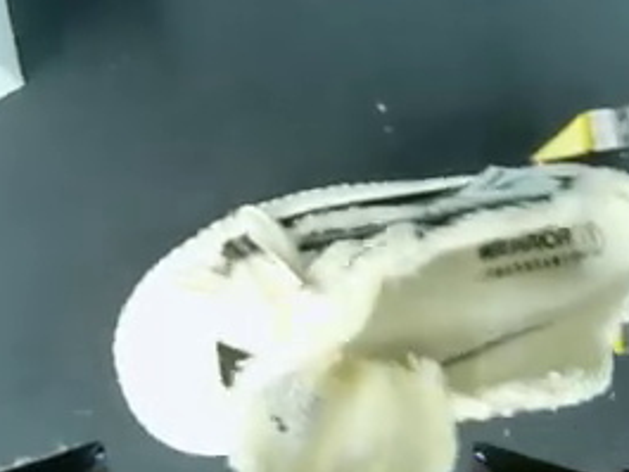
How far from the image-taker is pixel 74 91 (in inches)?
8.41

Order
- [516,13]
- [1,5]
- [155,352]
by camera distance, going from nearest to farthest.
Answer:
[155,352], [1,5], [516,13]

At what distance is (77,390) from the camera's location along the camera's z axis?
210 mm

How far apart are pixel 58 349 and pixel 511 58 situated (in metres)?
0.283

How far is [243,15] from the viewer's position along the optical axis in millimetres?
230

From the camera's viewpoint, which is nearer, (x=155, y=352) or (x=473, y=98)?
(x=155, y=352)

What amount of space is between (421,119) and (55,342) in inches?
8.23

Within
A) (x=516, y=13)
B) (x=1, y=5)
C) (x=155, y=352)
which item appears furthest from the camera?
(x=516, y=13)

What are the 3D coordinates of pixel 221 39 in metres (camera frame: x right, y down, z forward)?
(-0.043, -0.096, 0.228)

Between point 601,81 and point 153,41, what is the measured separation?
0.863ft

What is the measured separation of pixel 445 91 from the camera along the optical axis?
250 millimetres

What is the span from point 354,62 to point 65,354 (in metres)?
0.199

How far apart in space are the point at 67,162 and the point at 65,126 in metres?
0.018

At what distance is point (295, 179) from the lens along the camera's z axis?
0.765ft

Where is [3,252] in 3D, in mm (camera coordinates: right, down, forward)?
(-147, 5, 205)

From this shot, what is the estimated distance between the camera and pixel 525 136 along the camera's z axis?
10.16 inches

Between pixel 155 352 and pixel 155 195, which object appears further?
pixel 155 195

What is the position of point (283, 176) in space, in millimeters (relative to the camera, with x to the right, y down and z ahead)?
(-14, -28, 232)

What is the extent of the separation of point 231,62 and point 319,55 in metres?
0.043

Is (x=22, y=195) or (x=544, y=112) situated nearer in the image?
(x=22, y=195)

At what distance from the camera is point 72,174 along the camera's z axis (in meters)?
0.213

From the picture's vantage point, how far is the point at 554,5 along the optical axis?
0.267 metres

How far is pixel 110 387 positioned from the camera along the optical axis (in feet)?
0.701
